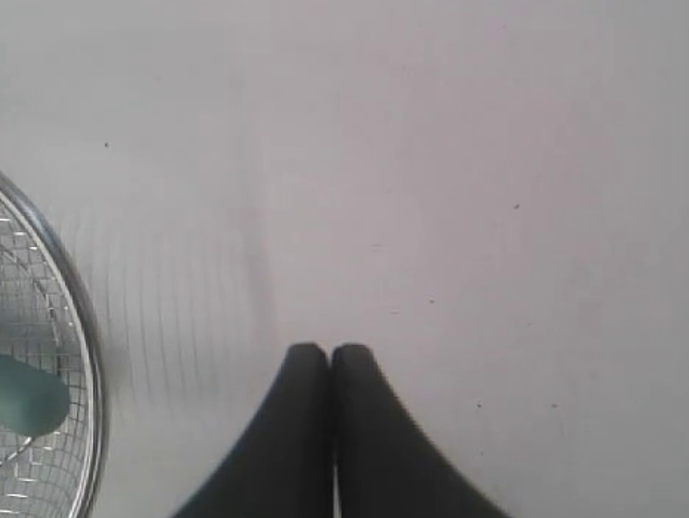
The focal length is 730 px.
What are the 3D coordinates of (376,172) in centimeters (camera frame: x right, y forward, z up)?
(1.2, 27.2, 3.2)

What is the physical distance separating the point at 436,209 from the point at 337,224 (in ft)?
0.123

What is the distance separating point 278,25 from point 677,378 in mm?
192

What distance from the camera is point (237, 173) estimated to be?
0.278 metres

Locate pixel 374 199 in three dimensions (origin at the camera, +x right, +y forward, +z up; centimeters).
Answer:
(1.1, 27.3, 2.3)

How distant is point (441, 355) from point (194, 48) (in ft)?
0.492

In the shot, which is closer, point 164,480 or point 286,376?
point 286,376

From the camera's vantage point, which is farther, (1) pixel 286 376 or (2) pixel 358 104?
(2) pixel 358 104

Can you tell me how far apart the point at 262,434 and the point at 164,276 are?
206mm

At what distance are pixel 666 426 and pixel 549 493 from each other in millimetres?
48

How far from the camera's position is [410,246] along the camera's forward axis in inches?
10.74

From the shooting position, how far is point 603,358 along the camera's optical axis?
26.8 cm

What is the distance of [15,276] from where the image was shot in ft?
0.955

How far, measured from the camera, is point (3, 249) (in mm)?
290

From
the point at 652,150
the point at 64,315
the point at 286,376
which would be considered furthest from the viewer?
the point at 64,315

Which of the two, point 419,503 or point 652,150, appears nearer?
point 419,503

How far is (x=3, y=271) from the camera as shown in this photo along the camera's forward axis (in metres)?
0.291

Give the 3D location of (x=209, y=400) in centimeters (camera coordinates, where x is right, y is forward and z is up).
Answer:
(-5.3, 28.9, -5.6)

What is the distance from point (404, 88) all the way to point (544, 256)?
0.080 metres

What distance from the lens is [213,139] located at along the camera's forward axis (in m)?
0.278

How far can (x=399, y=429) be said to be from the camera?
91 millimetres

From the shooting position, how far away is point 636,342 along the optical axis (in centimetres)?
26.6

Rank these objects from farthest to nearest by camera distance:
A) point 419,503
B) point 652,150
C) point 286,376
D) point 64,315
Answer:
point 64,315 > point 652,150 > point 286,376 > point 419,503
